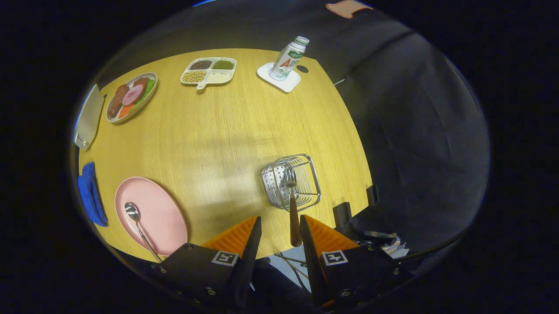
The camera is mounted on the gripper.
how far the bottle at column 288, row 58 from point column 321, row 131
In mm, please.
271 millimeters
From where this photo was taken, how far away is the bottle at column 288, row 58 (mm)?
289 millimeters
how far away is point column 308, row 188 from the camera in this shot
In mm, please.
334 millimeters
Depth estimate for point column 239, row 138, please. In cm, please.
30.5 centimeters
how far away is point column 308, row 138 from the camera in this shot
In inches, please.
15.0 inches
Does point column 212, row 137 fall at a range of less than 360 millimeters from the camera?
yes
